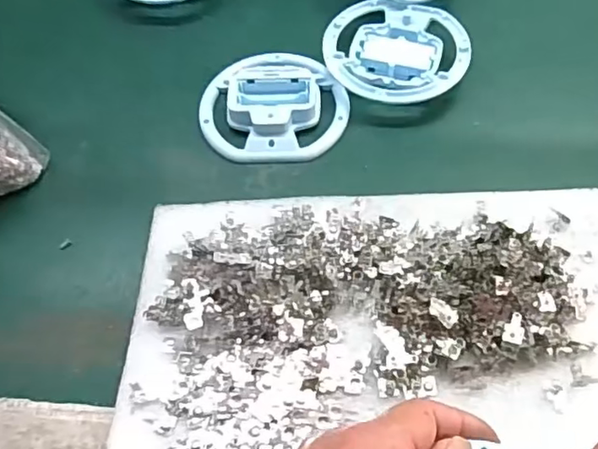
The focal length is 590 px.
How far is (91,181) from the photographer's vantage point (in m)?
0.413

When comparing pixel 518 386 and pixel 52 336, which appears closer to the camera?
pixel 518 386

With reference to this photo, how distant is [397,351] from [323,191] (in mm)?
127

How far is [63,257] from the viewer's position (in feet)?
1.255

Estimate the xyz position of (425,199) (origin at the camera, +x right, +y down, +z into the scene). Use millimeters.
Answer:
(81, -16, 370)

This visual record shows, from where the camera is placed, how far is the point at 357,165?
40.0 cm

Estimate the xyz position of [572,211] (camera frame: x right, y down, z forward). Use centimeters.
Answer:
(17.3, -0.8, 35.7)

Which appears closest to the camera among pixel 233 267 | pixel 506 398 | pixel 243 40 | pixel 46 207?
pixel 506 398

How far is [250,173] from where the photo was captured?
0.405 m

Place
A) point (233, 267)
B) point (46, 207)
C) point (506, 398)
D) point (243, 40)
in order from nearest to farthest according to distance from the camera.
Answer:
point (506, 398), point (233, 267), point (46, 207), point (243, 40)

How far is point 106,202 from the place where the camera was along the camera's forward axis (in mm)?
403

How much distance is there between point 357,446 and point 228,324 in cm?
12.6

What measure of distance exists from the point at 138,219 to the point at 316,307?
13.7cm

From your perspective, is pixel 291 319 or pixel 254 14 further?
pixel 254 14

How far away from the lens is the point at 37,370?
1.133 feet

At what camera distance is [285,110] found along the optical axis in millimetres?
408

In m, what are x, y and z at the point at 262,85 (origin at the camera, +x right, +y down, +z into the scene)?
(-0.025, -0.099, 0.420)

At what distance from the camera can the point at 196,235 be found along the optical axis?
0.360m

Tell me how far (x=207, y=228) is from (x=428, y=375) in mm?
157

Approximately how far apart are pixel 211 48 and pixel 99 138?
115 millimetres

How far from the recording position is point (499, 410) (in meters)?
0.299

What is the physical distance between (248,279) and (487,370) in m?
0.140

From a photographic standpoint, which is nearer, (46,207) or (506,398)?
(506,398)
